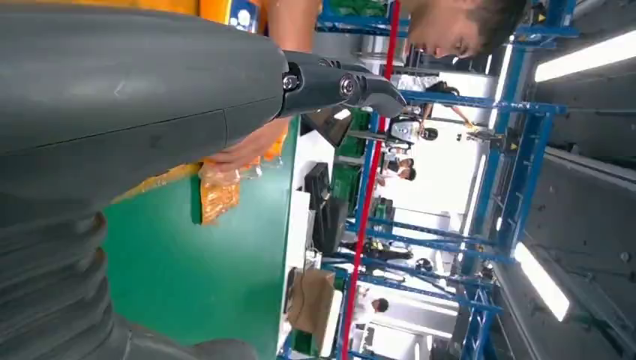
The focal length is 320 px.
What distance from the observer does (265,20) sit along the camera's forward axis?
612 mm

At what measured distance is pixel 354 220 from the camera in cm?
275.0

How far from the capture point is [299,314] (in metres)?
1.150
